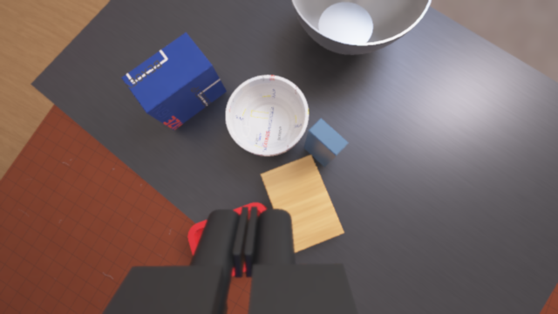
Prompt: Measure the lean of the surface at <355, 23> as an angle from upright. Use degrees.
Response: about 90 degrees

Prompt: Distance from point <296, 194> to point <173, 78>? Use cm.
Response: about 17 cm

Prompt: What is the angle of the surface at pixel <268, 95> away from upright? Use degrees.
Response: about 42 degrees

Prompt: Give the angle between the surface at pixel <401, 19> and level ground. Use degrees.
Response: about 60 degrees

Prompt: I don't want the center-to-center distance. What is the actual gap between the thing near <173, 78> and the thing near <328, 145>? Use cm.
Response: about 12 cm

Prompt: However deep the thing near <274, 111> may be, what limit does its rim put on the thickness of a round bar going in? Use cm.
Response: about 8 cm

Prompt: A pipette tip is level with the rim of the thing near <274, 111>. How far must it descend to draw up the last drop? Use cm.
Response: about 3 cm

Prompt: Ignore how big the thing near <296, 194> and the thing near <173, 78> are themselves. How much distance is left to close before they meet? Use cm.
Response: about 11 cm

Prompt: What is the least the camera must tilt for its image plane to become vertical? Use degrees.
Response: about 80 degrees

